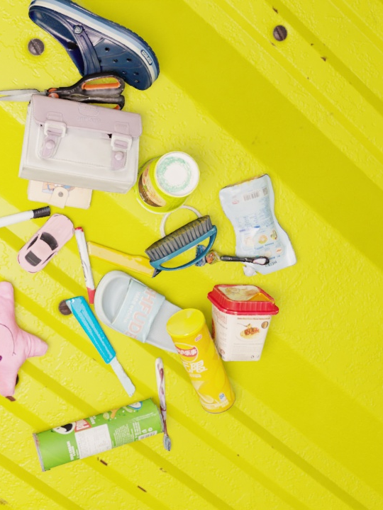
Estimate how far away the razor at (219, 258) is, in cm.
124.2
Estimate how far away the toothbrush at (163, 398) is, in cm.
125.7
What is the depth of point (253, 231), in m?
1.24
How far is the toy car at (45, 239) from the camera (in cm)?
116.9
